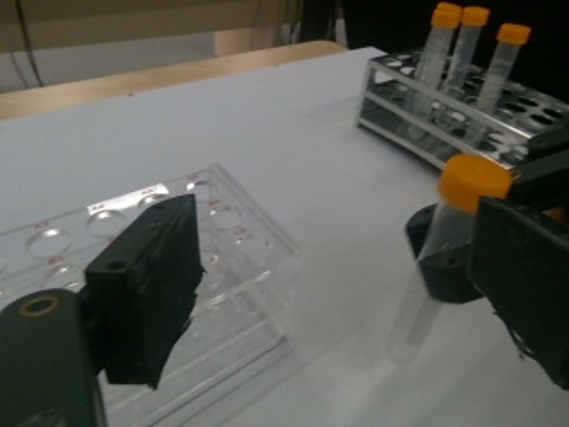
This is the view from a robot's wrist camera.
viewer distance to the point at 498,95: 32 cm
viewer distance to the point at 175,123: 38 cm
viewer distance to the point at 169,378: 19 cm
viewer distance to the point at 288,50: 63 cm
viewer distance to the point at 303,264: 26 cm
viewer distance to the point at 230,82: 47 cm
